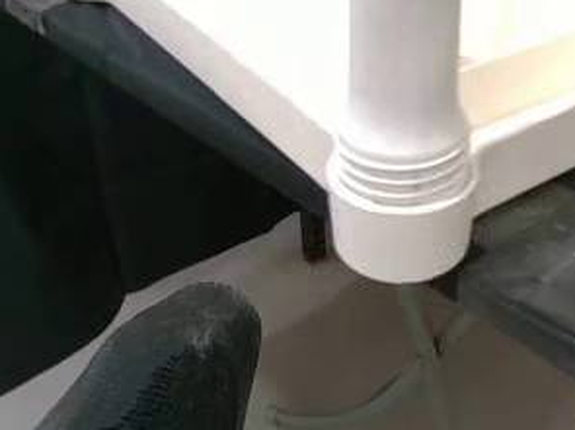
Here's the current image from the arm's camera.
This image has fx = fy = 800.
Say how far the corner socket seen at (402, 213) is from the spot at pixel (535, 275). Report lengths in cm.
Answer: 5.7
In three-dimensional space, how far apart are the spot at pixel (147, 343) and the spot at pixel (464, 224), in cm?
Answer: 20.4
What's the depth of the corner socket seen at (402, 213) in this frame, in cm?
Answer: 26.5
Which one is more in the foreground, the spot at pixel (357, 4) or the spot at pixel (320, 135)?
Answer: spot at pixel (357, 4)
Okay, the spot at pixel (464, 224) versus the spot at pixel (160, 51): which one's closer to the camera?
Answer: spot at pixel (464, 224)
